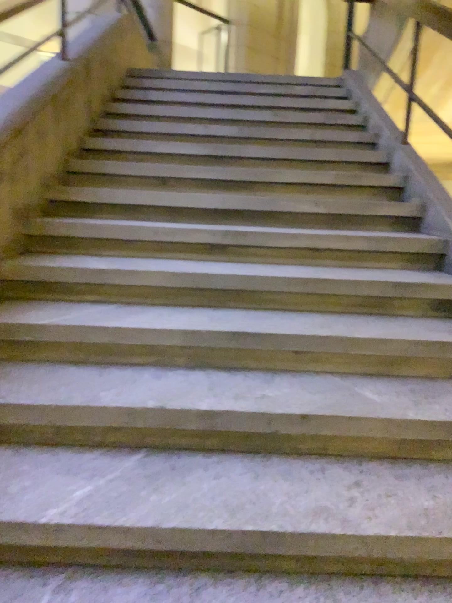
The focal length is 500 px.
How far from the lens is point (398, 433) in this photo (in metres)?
1.54

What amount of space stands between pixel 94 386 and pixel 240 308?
0.68m

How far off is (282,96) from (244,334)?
301 cm

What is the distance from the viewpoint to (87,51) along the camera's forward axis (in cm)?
329

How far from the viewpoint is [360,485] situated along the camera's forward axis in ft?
4.55

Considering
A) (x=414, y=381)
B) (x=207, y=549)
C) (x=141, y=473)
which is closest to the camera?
(x=207, y=549)

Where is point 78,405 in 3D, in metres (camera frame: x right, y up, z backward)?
(-0.43, -0.32, -1.47)

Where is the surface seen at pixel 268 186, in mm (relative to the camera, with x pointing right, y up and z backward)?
(246, 618, -2871)

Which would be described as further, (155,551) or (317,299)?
(317,299)

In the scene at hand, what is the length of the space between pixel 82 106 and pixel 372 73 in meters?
2.60

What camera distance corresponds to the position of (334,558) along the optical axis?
123 centimetres

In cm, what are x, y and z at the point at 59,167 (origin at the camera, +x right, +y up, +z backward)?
(-93, 71, -283)

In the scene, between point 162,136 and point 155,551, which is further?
point 162,136

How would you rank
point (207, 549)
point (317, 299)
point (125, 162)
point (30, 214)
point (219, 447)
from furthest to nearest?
1. point (125, 162)
2. point (30, 214)
3. point (317, 299)
4. point (219, 447)
5. point (207, 549)

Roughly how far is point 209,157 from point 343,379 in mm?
1972

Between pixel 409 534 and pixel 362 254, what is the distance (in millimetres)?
1427

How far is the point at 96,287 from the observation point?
213cm

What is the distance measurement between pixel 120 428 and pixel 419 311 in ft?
4.31

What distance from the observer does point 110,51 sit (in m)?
3.95

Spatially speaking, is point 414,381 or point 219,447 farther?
point 414,381

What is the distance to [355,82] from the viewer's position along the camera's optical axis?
4.38 metres

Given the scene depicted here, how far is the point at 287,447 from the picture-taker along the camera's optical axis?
5.05 feet

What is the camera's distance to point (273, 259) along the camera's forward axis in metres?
2.34
